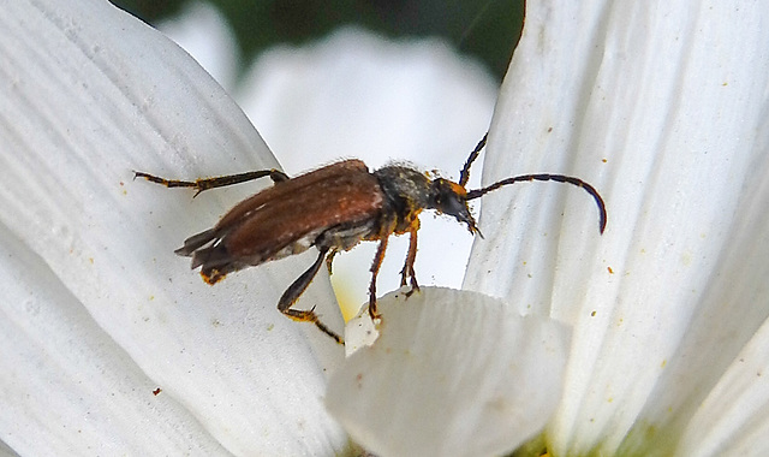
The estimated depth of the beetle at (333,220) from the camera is 5 centimetres.
